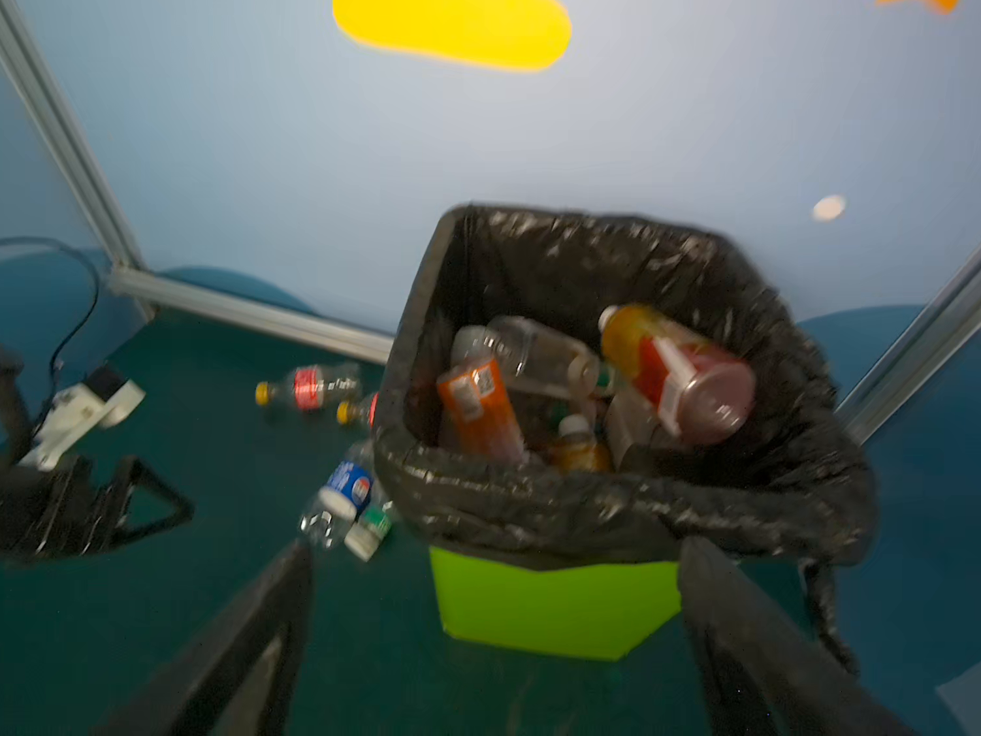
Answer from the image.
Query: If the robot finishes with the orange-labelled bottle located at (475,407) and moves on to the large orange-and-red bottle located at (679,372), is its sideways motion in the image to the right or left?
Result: right
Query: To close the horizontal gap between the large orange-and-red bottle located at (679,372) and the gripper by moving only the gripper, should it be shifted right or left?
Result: right
